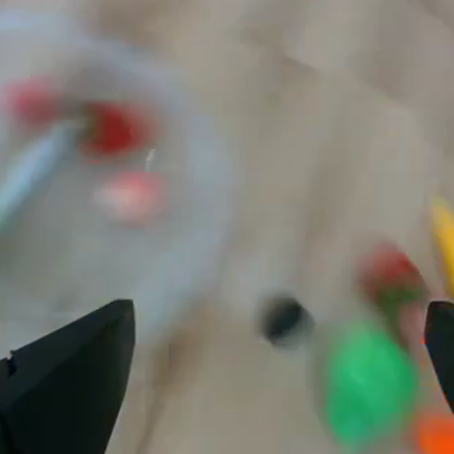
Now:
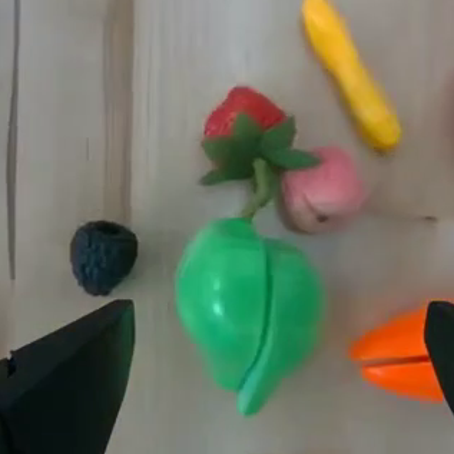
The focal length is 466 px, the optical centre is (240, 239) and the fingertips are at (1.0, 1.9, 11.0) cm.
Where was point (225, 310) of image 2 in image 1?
[367, 383]
